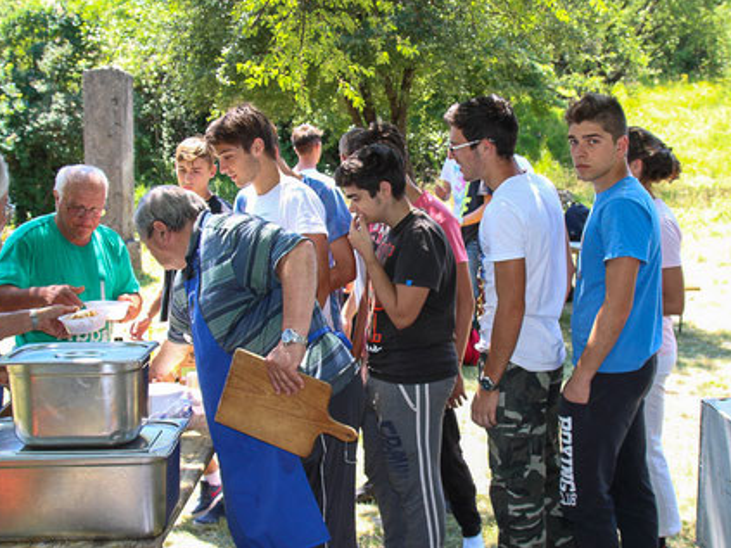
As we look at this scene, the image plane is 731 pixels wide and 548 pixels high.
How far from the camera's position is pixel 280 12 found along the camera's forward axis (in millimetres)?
5917

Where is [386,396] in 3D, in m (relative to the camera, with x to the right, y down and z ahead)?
(0.08, 0.46, 3.17)

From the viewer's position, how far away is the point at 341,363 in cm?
266

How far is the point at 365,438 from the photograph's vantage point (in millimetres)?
3307

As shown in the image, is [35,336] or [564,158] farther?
[564,158]

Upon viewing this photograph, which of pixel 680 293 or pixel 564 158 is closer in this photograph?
pixel 680 293

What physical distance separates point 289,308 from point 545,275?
1.01m

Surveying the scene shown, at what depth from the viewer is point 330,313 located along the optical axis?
3636 millimetres

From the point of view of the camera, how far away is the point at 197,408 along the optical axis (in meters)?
3.18

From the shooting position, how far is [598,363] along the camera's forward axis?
2.75m

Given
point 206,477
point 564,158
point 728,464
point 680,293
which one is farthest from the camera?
point 564,158

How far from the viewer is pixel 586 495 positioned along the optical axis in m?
2.85

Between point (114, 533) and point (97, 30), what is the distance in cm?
1826

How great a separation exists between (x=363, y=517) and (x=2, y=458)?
2493 mm

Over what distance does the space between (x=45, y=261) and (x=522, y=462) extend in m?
2.10

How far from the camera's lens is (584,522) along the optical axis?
114 inches

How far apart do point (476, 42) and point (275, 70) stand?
13.6ft

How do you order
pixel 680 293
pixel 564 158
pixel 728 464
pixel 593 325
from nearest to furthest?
pixel 728 464, pixel 593 325, pixel 680 293, pixel 564 158

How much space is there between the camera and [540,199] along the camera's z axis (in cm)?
297

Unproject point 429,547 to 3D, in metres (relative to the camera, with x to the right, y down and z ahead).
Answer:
(0.25, 1.08, 3.30)

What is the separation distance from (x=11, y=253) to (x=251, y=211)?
3.25 ft

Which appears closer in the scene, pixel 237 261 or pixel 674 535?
pixel 237 261

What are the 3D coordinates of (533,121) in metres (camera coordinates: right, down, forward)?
(4.48, -4.06, 22.46)
